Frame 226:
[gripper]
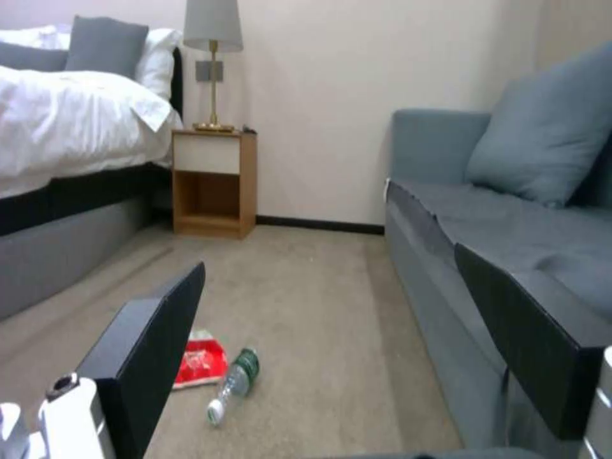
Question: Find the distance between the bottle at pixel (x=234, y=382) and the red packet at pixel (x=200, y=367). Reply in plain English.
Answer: My estimate is 4.3 inches.

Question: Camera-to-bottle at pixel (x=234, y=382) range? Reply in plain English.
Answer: That's 26.6 inches.

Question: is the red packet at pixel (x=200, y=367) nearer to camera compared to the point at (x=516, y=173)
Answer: yes

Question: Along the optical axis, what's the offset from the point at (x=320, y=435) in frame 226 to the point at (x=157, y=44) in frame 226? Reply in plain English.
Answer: The gap is 45.5 inches.

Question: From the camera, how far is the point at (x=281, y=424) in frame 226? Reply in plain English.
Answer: Close to 25.3 inches.

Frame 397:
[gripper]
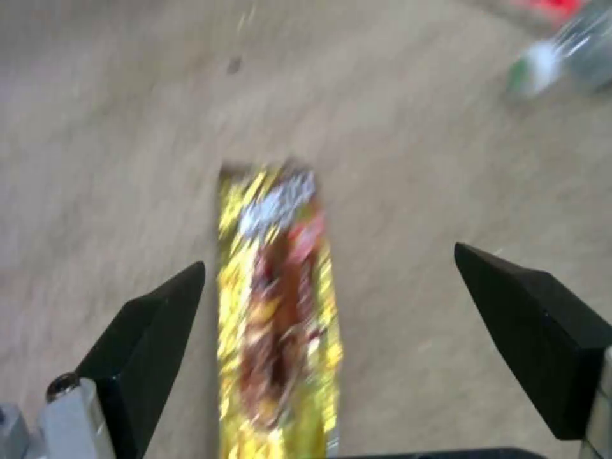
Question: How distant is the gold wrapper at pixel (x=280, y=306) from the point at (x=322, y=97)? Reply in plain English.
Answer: Somewhere around 6.2 inches.

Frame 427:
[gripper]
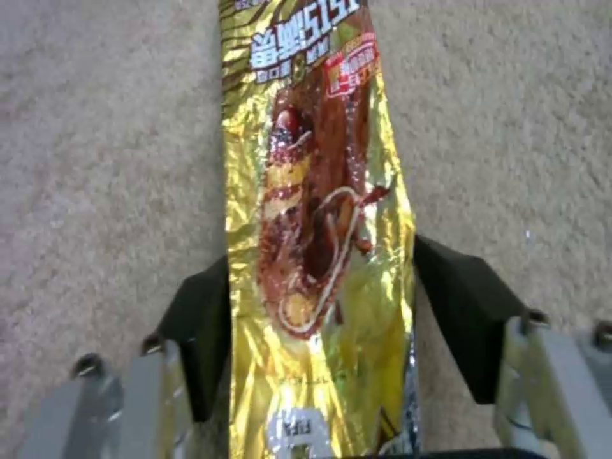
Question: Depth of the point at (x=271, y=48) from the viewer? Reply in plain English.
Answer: About 6.2 inches from the camera.

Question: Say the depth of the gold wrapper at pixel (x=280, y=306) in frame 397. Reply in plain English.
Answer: Its depth is about 7.7 inches.

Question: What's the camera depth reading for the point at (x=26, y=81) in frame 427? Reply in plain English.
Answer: Maybe 6.4 inches.

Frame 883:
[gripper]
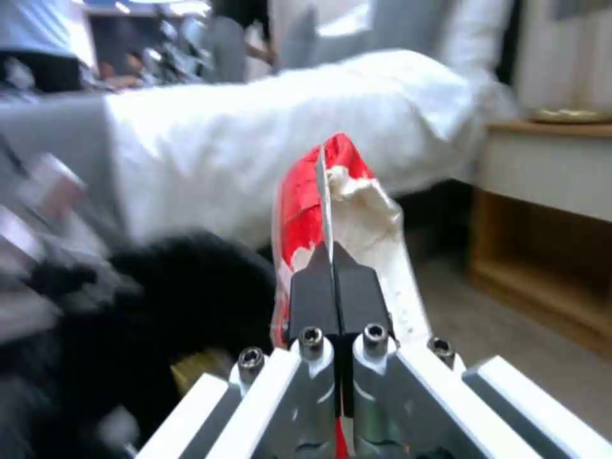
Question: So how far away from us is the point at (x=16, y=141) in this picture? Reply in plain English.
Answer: Depth: 19.9 inches.

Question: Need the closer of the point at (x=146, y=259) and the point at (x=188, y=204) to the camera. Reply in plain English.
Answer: It's the point at (x=146, y=259).

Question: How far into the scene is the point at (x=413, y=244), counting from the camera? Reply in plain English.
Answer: Around 47.7 inches.

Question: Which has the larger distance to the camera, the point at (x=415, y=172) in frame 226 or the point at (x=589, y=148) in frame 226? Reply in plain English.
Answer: The point at (x=415, y=172) in frame 226, by depth.

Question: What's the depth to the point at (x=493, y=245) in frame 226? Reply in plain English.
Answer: It's roughly 23.1 inches from the lens.

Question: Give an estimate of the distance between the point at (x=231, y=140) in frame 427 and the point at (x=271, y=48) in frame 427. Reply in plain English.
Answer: Just about 1.7 inches.

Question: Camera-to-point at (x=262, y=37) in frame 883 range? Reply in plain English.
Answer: About 97.4 inches.

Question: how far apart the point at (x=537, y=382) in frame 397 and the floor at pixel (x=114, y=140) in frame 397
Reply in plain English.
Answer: ~11.3 inches

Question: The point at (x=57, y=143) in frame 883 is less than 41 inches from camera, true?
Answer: yes

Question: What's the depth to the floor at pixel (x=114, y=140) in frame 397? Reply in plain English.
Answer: It's 10.0 inches away.

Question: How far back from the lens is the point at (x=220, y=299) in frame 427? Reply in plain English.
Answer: 4.2 inches.

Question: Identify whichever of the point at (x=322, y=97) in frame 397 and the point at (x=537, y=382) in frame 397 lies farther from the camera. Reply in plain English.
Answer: Farther: the point at (x=322, y=97) in frame 397

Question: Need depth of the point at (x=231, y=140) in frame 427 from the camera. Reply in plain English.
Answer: It's 5.6 inches away.

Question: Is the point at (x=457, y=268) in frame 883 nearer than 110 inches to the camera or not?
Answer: yes

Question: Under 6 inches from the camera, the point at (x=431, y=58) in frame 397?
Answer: no

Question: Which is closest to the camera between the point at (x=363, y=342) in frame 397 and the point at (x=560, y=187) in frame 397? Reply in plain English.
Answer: That would be the point at (x=363, y=342) in frame 397.

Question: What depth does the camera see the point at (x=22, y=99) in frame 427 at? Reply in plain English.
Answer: That's 6.3 inches.

